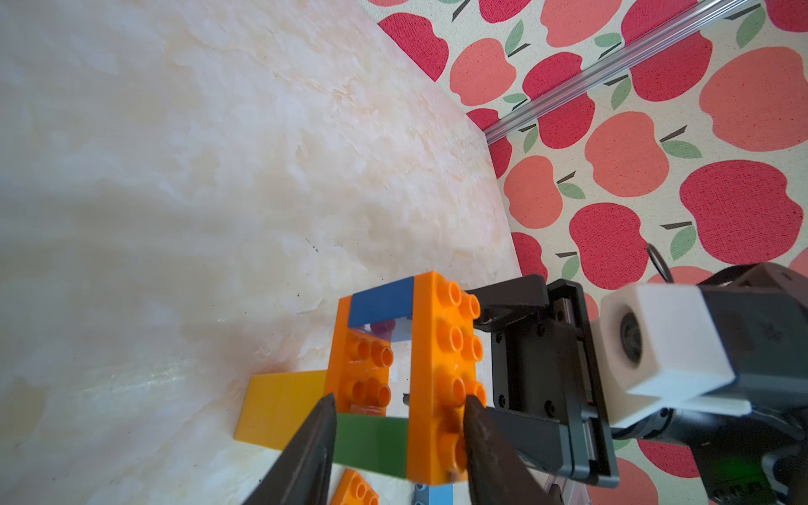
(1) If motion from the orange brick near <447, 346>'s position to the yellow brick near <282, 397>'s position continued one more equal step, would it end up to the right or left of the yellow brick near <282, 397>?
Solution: Left.
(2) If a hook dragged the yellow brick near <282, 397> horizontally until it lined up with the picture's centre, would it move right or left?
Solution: Right.
